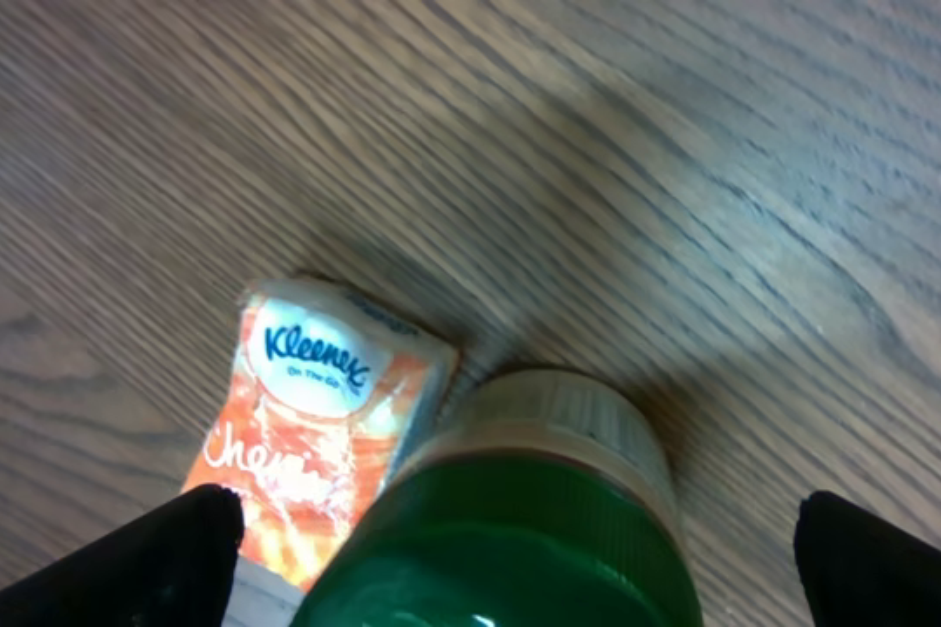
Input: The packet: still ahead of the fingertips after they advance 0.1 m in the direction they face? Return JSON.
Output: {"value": false}
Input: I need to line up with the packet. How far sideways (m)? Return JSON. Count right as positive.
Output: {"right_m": -0.045}
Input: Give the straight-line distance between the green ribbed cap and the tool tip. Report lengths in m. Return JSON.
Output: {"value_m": 0.019}
